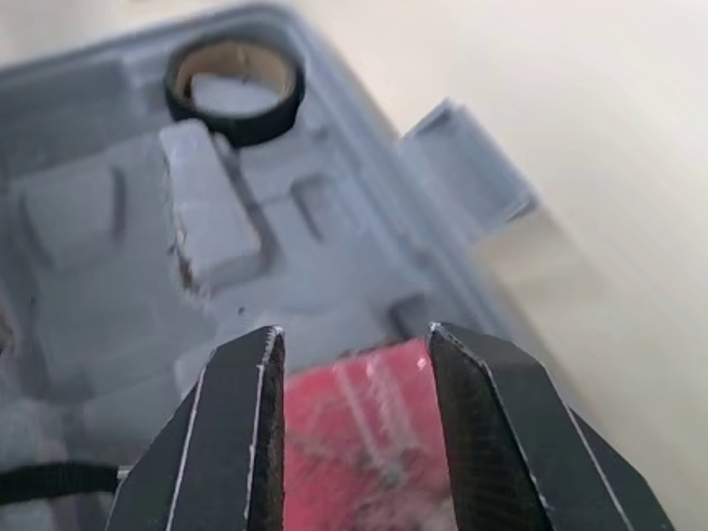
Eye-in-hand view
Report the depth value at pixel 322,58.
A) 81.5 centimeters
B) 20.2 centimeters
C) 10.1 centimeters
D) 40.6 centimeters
B
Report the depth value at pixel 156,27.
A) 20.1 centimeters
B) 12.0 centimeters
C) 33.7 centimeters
A
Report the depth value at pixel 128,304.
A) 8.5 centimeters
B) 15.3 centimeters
B
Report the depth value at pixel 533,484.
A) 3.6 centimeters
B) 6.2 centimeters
B
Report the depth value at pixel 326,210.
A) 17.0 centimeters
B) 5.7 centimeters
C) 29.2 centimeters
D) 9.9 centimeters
A
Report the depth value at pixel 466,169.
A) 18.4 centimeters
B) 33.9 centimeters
A
